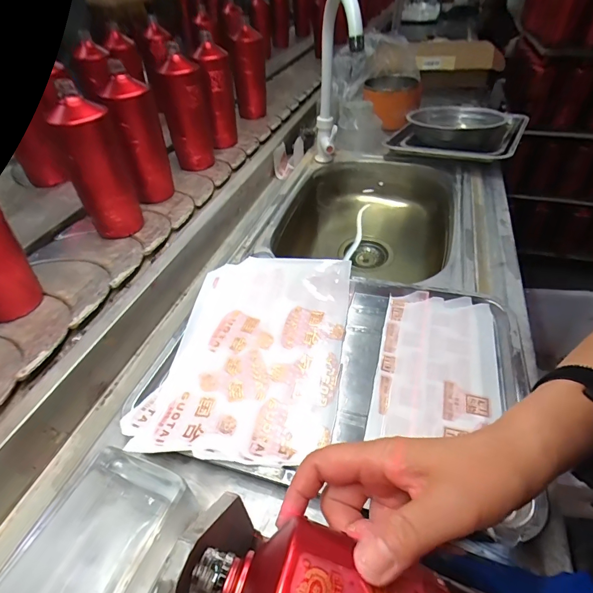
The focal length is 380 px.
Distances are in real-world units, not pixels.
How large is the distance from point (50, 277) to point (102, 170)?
0.552ft

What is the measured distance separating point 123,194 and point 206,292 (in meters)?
0.22

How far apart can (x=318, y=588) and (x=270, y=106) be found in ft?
3.70

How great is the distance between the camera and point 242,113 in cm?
102.5

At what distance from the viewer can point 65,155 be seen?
0.52 meters

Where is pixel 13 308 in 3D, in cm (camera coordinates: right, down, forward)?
(-35.3, 1.5, 47.9)

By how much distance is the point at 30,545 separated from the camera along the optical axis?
0.28 metres

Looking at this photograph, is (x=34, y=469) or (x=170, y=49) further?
(x=170, y=49)

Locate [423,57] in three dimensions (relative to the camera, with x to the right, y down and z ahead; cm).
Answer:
(37.6, -71.0, 113.9)

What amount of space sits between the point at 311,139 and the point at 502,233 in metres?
0.50

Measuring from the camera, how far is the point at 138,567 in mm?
270

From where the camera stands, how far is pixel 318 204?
0.92 metres

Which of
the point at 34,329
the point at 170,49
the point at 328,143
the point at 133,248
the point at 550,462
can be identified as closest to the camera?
the point at 550,462

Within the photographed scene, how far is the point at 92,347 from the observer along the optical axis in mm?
426

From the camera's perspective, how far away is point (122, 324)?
18.36 inches

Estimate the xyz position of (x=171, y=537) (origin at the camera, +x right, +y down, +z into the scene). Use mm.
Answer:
(-94, 182, 289)

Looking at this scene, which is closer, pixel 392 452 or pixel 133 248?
pixel 392 452

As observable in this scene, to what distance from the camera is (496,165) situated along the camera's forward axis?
74.0cm

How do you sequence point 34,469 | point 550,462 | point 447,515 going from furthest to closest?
point 34,469 > point 550,462 > point 447,515

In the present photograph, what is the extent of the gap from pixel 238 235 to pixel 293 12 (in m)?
1.74

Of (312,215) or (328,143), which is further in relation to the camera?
(312,215)

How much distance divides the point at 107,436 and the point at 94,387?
0.07 meters

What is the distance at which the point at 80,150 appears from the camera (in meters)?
0.52
